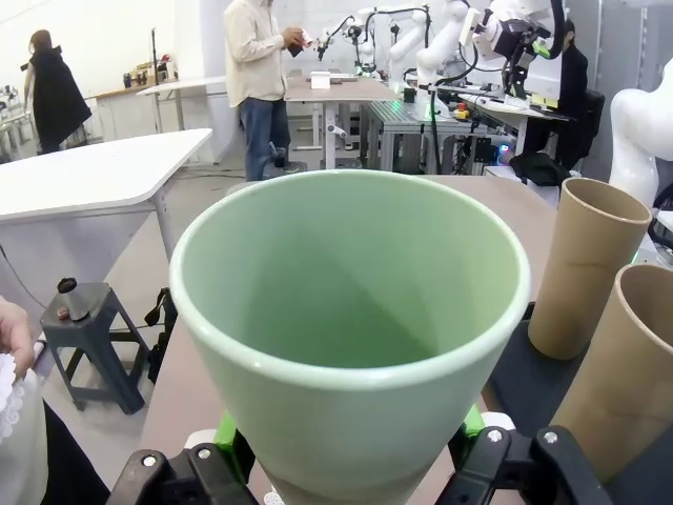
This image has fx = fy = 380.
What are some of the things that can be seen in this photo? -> Cup, cardboard tubes, stool, tables, people, robot arms
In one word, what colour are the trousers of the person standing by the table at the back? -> Blue
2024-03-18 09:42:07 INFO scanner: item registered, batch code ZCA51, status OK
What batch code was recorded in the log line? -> ZCA51
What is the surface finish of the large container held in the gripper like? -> Smooth, plain and glossy
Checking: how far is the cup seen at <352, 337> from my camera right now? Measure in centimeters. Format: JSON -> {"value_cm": 13.7}
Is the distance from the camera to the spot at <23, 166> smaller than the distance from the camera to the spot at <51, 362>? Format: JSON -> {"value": true}
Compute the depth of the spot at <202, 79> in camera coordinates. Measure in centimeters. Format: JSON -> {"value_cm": 297.4}
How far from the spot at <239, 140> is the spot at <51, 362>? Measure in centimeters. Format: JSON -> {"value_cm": 331.9}
